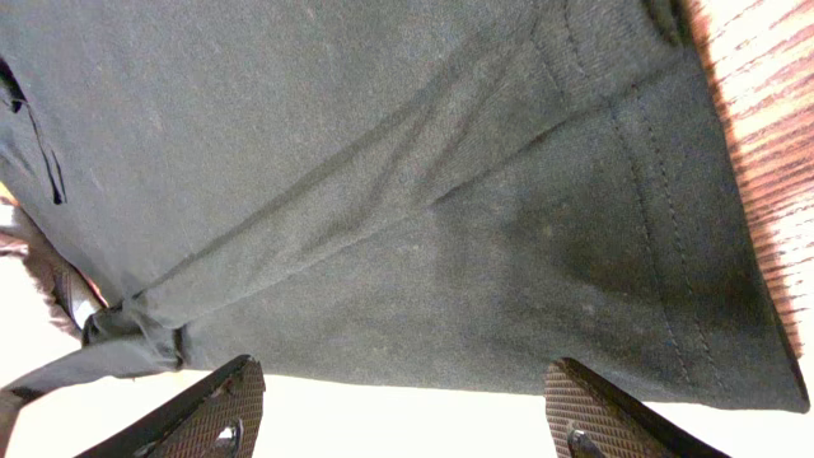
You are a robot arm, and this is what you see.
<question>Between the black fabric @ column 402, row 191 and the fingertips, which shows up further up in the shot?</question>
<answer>In the shot, the black fabric @ column 402, row 191 appears further up.</answer>
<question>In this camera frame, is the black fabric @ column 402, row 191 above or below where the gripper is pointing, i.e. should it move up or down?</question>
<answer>I'd say up.</answer>
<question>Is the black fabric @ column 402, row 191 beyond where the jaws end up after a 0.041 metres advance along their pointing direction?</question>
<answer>Yes</answer>
